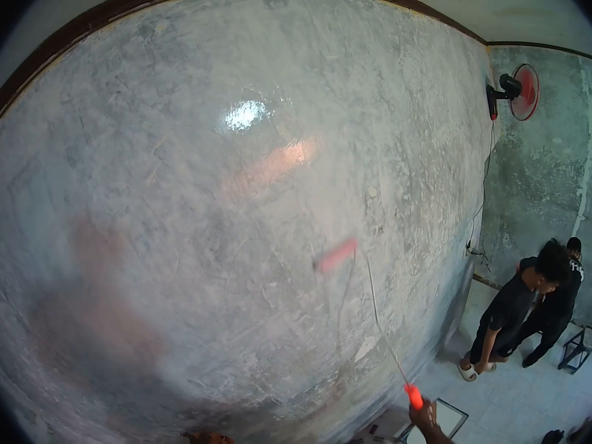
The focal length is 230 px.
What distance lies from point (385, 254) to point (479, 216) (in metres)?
1.043

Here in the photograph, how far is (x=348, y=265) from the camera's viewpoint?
52.4 centimetres

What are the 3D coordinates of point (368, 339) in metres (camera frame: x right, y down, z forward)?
(0.250, 0.416, 0.696)

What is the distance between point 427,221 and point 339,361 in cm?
56.4

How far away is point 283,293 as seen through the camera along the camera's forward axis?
1.468ft

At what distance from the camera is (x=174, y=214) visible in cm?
30.5

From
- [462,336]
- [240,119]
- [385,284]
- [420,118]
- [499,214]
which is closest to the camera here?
[240,119]

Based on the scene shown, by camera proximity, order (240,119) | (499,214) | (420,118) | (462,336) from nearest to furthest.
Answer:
(240,119) < (420,118) < (499,214) < (462,336)

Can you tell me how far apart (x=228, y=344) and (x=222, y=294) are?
0.426 ft

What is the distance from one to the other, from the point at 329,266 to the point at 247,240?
206 millimetres

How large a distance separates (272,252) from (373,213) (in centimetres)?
26.6

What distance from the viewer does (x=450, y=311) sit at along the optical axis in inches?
49.88

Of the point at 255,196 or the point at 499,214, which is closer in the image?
the point at 255,196

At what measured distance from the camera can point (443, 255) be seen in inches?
34.11

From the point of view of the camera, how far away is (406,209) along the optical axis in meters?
0.602

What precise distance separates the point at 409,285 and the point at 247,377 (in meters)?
0.630

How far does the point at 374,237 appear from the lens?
549 mm

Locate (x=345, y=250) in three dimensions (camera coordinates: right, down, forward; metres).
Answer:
(0.111, 0.065, 0.505)

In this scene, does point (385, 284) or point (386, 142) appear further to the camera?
point (385, 284)

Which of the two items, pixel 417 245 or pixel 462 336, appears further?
pixel 462 336

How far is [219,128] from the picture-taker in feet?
1.004

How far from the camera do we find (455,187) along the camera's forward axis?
0.770m

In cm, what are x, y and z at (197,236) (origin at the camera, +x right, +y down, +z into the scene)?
(-15.4, 2.3, 33.2)
